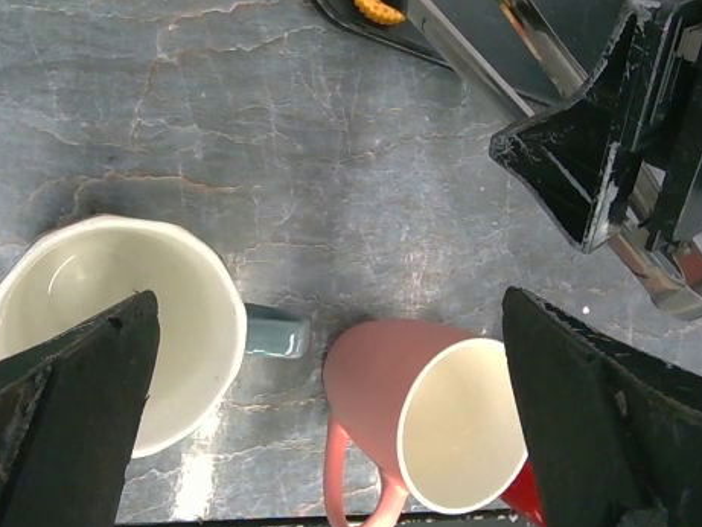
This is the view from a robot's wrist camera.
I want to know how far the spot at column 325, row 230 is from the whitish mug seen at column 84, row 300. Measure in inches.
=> 5.4
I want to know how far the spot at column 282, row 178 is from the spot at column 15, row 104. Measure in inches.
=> 5.4
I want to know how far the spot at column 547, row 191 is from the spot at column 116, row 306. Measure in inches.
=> 7.7
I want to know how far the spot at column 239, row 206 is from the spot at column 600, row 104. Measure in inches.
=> 7.4
